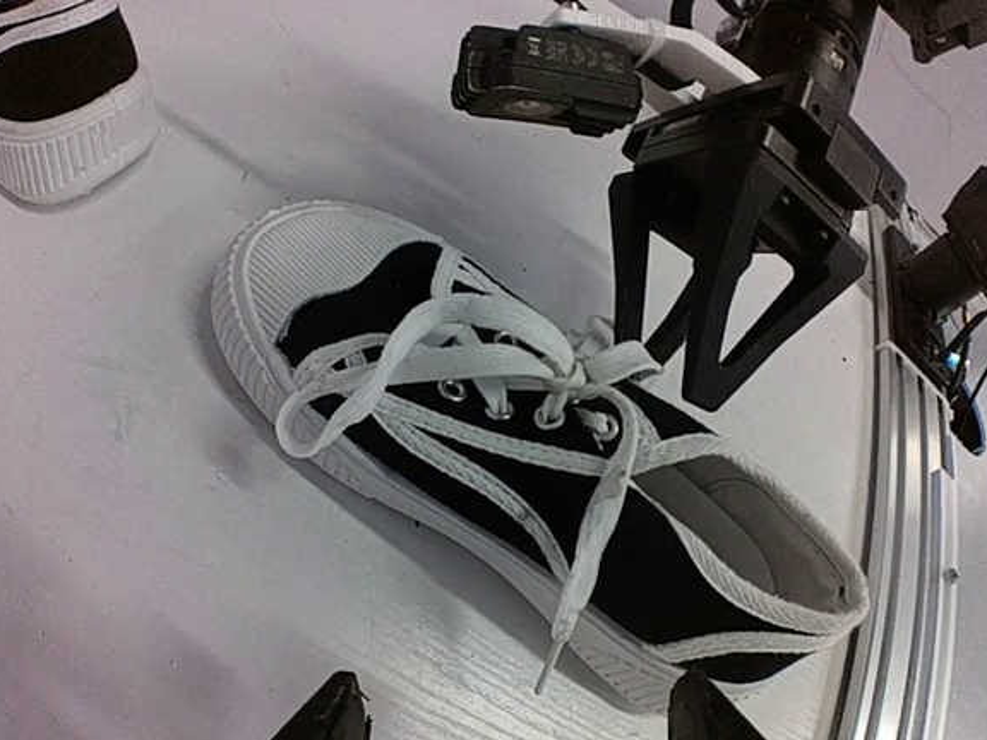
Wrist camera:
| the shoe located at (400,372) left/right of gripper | left |
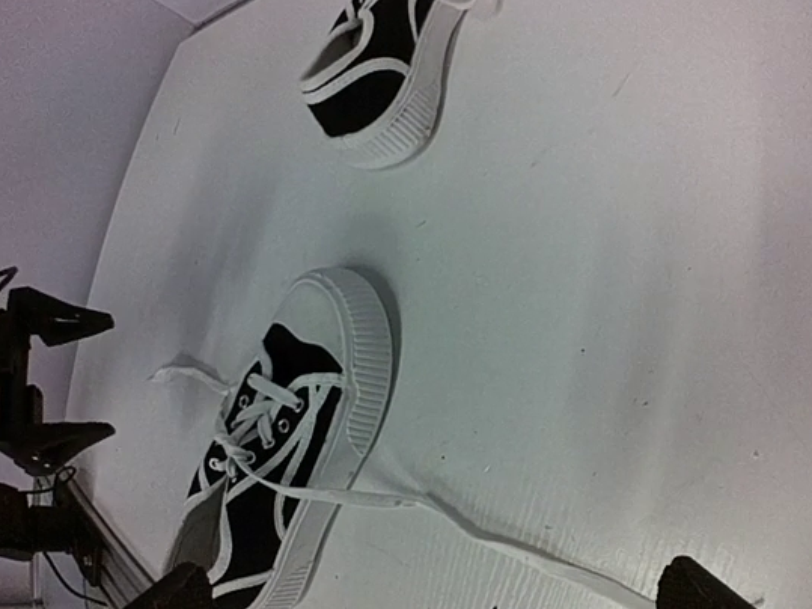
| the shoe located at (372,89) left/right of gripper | left |
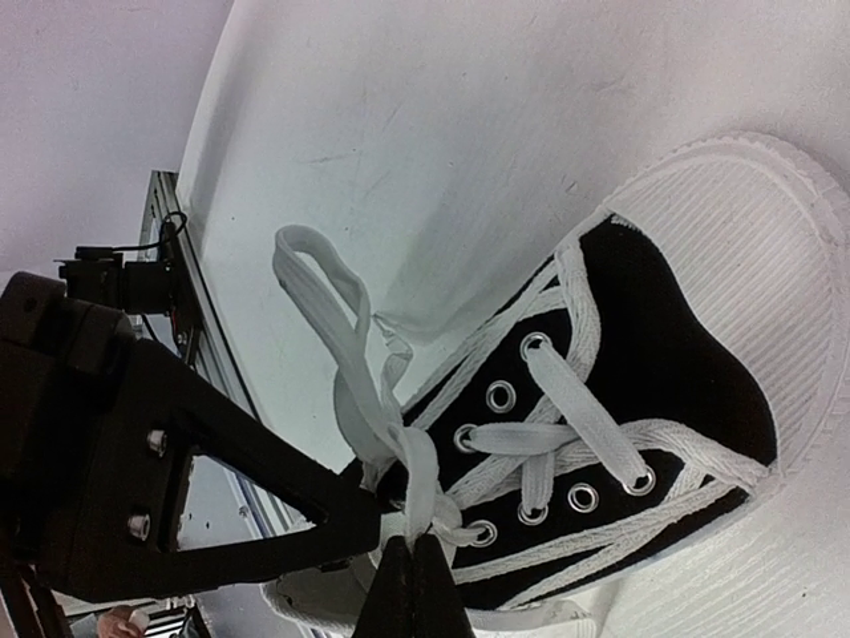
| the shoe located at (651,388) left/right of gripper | right |
